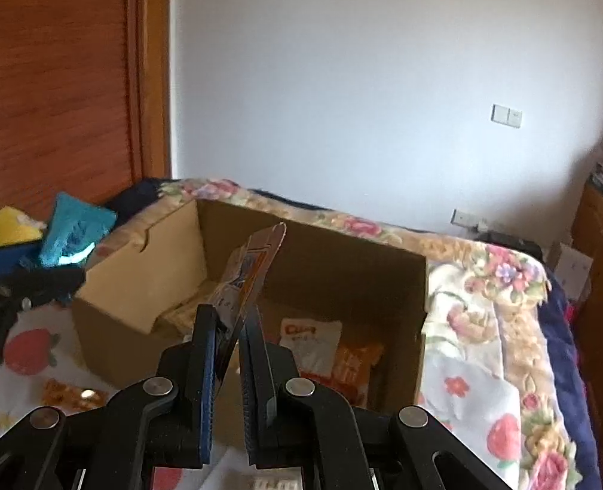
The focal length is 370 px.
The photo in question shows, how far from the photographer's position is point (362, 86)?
173.7cm

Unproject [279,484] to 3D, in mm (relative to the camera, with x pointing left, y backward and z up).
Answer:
(8, -260, -199)

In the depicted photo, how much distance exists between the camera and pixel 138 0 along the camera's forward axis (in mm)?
890

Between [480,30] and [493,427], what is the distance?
1.754 metres

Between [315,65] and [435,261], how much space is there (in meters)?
1.205

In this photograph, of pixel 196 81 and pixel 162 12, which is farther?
pixel 196 81

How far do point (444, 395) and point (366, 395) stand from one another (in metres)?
0.107

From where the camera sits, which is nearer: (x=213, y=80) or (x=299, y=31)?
(x=299, y=31)

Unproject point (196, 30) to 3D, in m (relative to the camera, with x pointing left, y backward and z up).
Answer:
(0.560, -1.802, 1.242)

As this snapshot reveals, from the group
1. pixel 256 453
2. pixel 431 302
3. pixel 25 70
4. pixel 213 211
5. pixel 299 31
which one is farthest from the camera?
pixel 299 31

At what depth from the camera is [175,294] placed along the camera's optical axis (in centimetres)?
43.8

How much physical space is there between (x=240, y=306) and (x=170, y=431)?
0.146ft

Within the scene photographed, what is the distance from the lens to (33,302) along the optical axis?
135mm

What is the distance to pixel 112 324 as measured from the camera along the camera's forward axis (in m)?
0.261

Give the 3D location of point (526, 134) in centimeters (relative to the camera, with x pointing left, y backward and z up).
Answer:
(-118.8, -157.4, 52.1)

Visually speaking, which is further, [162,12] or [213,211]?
[162,12]

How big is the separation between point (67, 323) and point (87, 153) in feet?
2.388

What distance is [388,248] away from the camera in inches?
16.19

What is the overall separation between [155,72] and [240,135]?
626mm

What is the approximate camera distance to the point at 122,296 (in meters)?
0.345

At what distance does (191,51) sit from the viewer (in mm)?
1874

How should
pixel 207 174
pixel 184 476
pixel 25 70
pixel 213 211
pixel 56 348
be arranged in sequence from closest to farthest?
pixel 184 476, pixel 56 348, pixel 213 211, pixel 25 70, pixel 207 174

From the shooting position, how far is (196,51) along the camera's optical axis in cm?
186.9
